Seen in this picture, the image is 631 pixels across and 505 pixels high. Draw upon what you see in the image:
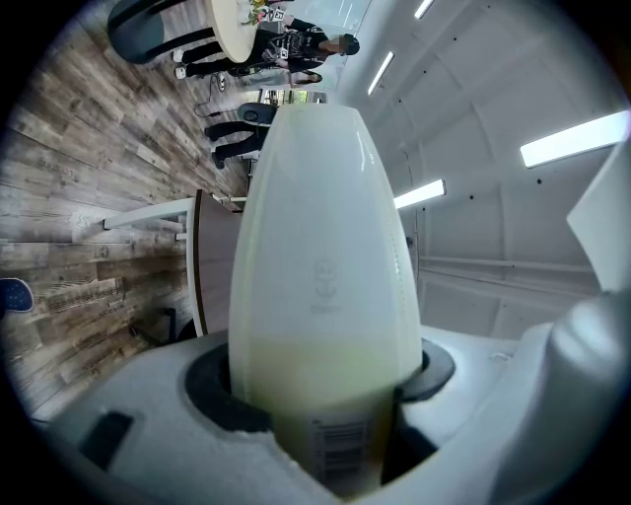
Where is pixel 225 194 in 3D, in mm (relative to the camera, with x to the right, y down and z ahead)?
(-1482, -881, 2083)

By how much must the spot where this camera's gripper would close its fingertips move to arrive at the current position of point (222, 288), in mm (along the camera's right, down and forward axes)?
(-426, 117, 466)

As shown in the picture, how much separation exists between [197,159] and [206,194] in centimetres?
150.2

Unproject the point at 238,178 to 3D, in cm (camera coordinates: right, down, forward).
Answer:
(-160.4, -144.4, 261.9)

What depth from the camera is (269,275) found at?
0.069 metres

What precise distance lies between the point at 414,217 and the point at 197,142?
3248 millimetres

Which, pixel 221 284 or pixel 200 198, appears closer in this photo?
pixel 200 198

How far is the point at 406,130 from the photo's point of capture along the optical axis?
9.191 feet

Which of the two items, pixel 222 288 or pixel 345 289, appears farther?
pixel 222 288

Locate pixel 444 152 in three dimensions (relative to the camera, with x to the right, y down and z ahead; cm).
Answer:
(239.2, -185.1, 201.3)

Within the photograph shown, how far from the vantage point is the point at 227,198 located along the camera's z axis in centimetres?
215.8

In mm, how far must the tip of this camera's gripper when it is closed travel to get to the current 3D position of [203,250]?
523

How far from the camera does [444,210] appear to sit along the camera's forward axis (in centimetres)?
220.7

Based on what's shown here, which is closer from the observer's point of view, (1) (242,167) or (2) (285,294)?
(2) (285,294)

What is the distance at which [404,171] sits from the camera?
3183 millimetres

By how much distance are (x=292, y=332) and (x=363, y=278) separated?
4.1 cm

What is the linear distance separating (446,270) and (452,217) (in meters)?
0.941

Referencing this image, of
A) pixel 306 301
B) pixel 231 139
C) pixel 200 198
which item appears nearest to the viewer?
pixel 306 301

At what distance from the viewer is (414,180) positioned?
2.894 meters

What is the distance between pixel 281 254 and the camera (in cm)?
7.1

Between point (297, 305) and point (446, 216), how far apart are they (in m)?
3.204

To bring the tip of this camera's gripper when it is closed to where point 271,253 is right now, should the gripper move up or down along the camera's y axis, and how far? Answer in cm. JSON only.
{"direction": "up", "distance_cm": 5.1}

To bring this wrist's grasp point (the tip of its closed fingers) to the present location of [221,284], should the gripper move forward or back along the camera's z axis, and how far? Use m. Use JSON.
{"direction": "forward", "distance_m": 0.459}

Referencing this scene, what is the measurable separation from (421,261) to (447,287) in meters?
0.838

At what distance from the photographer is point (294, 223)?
0.077 metres

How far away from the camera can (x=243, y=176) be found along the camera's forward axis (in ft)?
9.437

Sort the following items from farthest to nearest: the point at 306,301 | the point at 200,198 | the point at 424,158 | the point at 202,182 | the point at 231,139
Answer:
1. the point at 424,158
2. the point at 231,139
3. the point at 202,182
4. the point at 200,198
5. the point at 306,301
